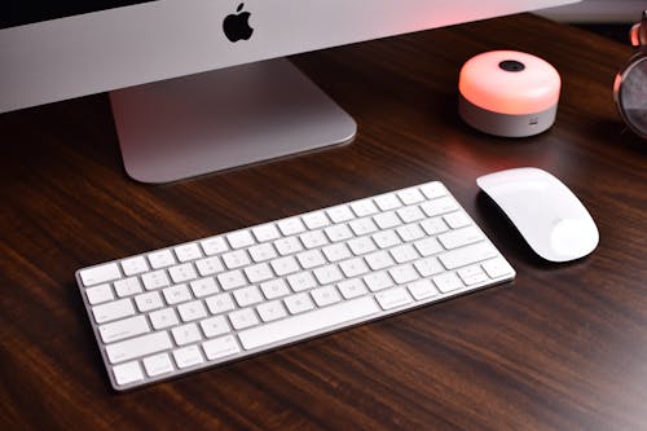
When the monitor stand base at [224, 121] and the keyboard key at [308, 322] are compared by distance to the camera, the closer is the keyboard key.
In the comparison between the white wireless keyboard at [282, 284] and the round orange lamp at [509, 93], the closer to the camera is the white wireless keyboard.
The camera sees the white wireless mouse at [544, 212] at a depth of 99 centimeters.
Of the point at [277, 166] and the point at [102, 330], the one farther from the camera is the point at [277, 166].
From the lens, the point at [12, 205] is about 103 centimeters away.
